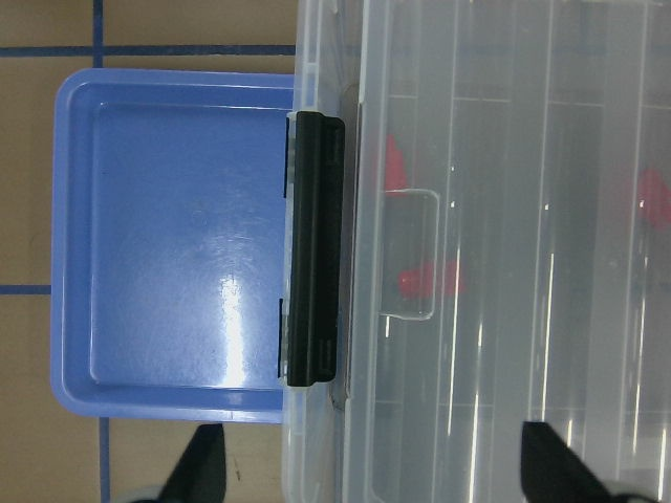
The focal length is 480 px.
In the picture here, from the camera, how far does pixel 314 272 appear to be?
12.32 inches

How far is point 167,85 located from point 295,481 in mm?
363

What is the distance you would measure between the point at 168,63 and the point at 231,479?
42.3 cm

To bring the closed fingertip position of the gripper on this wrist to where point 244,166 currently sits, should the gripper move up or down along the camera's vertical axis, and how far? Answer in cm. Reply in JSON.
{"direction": "up", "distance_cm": 14.3}

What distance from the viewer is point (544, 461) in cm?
12.9

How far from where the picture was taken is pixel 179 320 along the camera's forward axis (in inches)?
19.08

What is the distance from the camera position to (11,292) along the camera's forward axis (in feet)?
1.600

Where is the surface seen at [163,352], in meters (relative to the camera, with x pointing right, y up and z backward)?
(-0.177, -0.102, -0.486)

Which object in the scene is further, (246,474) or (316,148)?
(246,474)

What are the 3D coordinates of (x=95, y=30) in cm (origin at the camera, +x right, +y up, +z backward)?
(-24.3, 22.0, -48.1)

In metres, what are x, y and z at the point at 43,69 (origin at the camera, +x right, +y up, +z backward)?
(-0.296, 0.182, -0.483)

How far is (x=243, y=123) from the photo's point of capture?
478mm

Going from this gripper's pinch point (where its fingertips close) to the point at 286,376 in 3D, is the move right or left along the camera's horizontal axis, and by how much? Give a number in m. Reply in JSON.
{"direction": "left", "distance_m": 0.046}

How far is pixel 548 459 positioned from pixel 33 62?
563mm

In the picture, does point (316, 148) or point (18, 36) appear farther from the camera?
point (18, 36)

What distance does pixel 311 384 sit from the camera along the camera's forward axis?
31.3 cm

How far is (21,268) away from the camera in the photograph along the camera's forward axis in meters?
0.487

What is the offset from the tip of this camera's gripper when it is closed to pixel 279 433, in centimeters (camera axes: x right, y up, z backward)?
(-7.3, -12.6, -33.0)

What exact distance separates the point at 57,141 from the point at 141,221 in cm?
10.6

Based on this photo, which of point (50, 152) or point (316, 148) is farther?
point (50, 152)

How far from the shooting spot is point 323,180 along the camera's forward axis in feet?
1.030

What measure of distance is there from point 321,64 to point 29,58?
35.0 centimetres

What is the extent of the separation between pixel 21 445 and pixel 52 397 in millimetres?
61

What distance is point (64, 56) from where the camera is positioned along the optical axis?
0.482m

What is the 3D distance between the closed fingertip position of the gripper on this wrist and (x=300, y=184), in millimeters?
184
